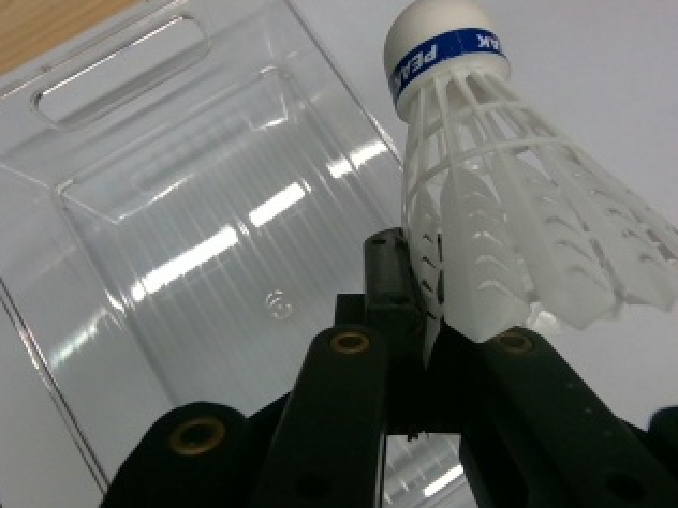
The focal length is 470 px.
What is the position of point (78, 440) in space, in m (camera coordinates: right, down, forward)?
(-0.132, 0.095, 0.240)

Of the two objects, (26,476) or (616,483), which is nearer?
(616,483)

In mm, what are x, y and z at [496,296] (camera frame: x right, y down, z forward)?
(26, 7, 74)

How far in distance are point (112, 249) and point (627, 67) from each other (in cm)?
31.7

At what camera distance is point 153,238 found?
0.26m

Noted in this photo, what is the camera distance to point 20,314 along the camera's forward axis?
0.25 m

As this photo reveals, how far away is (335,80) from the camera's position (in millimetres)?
273

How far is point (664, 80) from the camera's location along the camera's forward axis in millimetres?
268

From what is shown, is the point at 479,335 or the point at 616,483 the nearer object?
the point at 616,483

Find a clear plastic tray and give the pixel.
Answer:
[123,211]

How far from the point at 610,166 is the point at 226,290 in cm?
22.7

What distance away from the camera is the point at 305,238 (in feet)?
0.84

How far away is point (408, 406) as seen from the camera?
82mm

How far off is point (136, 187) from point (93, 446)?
0.14 metres

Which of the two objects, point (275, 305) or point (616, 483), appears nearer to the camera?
point (616, 483)

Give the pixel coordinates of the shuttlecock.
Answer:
(507, 200)

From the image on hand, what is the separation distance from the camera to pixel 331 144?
266 millimetres

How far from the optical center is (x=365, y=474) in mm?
50

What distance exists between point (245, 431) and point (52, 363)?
0.23 metres
